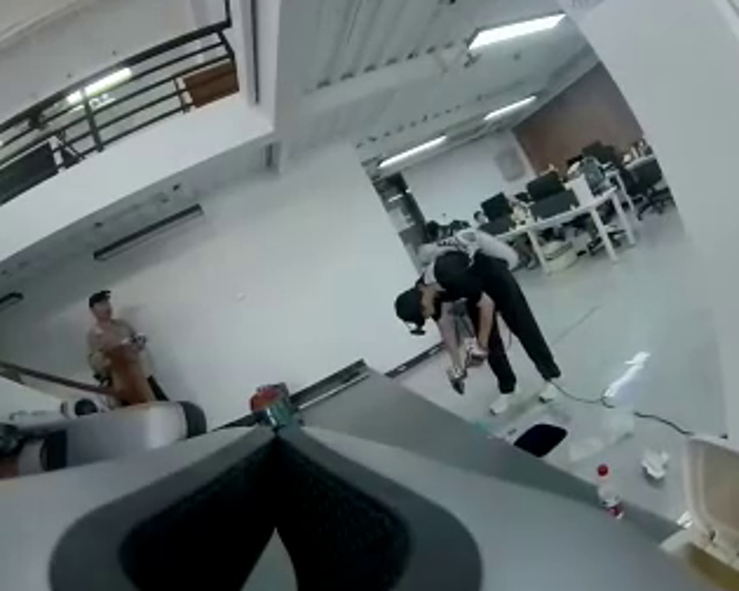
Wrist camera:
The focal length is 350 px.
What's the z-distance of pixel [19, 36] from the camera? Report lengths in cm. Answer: roughly 209.5 centimeters
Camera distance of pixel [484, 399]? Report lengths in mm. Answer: roughly 2884 millimeters
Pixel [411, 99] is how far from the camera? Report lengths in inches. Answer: roughly 164.1 inches
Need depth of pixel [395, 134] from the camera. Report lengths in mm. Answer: roughly 4955 millimeters
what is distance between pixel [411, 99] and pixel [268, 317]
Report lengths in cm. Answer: roughly 320.8 centimeters
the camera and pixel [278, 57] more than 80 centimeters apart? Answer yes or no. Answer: yes
